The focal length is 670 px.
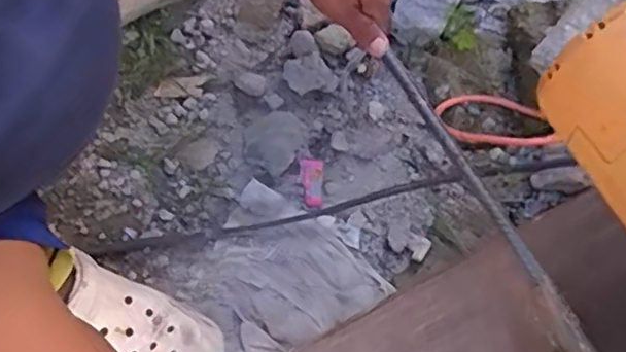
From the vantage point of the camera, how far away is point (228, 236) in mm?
708

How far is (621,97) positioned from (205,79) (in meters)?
0.513

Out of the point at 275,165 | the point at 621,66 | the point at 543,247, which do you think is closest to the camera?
the point at 621,66

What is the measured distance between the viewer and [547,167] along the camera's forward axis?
690mm

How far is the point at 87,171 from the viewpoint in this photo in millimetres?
731

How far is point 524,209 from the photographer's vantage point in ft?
2.346

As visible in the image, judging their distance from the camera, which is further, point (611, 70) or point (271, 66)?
point (271, 66)

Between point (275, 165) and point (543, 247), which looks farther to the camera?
point (275, 165)

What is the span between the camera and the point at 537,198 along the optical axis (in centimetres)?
71.2

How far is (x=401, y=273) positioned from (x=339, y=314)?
81 mm

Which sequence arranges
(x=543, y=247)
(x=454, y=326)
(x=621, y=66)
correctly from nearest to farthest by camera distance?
(x=621, y=66), (x=454, y=326), (x=543, y=247)

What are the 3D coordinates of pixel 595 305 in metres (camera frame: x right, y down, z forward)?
(0.260, 0.119, 0.621)

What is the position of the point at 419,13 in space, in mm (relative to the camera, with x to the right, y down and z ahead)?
(120, -183, 754)

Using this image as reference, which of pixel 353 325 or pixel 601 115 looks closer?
pixel 601 115

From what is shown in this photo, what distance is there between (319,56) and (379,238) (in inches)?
8.36

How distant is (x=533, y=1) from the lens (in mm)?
767

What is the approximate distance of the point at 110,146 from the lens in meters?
0.737

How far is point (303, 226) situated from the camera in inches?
27.97

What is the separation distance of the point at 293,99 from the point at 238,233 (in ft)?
0.551

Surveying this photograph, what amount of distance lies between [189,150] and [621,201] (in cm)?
49.6

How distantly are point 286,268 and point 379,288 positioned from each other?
0.321ft

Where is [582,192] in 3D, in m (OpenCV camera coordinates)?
(0.266, 0.017, 0.665)

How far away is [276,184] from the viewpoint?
734 mm
